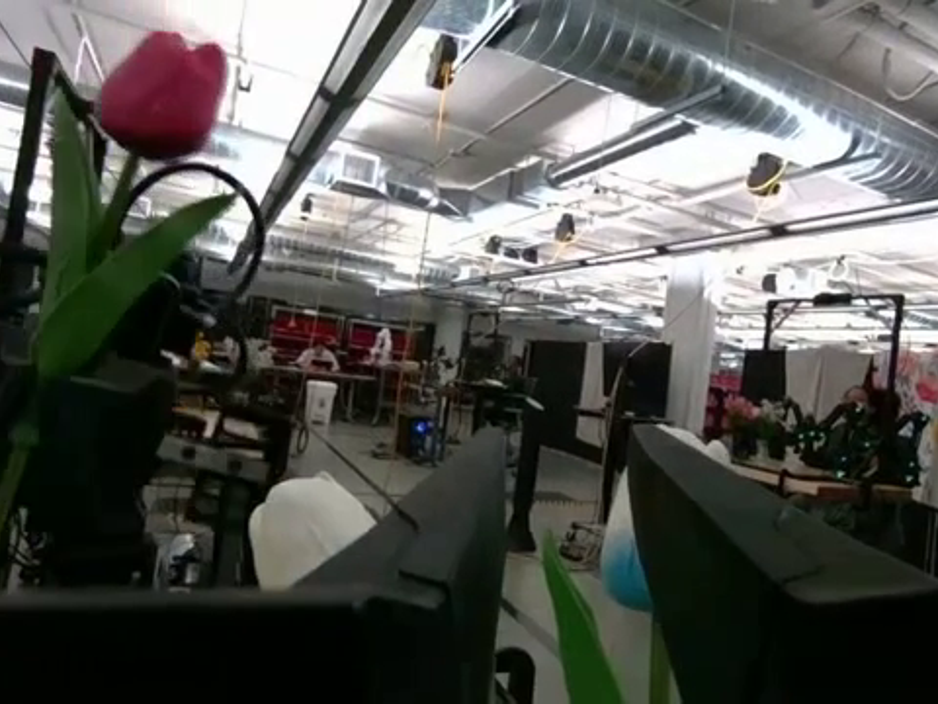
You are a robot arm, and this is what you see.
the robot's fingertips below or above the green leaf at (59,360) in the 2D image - below
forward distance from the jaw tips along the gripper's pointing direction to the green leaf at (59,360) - 12 centimetres
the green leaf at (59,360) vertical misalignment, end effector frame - 3 centimetres down
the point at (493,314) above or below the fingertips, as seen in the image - above
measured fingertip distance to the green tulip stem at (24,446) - 23 centimetres
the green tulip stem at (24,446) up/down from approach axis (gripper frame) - 6 centimetres down
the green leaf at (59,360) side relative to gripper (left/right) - left
